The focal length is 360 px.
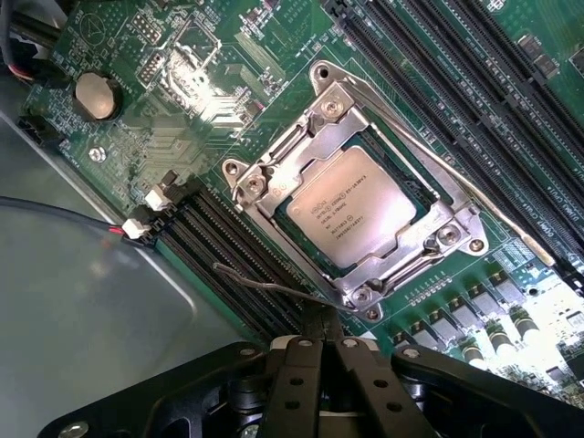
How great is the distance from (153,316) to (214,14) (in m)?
0.13

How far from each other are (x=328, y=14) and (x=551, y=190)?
0.354 ft

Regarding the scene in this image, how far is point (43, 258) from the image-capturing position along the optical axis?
14.4 cm

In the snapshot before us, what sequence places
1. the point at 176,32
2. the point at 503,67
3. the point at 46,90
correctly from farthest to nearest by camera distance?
1. the point at 46,90
2. the point at 176,32
3. the point at 503,67

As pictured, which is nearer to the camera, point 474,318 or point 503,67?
point 503,67

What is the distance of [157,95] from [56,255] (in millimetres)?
81

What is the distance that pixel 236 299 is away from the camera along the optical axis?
0.604 feet

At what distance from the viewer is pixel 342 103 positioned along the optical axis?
0.14 m

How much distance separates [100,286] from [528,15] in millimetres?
194

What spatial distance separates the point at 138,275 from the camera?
0.17 metres

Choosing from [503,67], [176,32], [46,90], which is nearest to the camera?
[503,67]

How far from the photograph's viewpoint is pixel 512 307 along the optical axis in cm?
15.7

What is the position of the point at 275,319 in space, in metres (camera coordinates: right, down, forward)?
(-0.008, 0.050, 0.184)

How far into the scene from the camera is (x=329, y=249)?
15.8 centimetres

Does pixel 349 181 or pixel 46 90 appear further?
pixel 46 90

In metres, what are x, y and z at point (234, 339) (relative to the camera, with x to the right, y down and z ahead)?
(-0.030, 0.063, 0.193)

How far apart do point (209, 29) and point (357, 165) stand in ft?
0.27

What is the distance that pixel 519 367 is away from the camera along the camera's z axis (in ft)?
0.55

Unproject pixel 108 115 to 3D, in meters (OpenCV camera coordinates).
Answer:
(-0.084, -0.050, 0.164)

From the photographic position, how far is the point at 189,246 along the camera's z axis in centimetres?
18.0

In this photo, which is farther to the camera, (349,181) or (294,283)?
(294,283)

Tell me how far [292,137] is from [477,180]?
0.245ft

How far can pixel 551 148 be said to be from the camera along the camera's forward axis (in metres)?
0.13
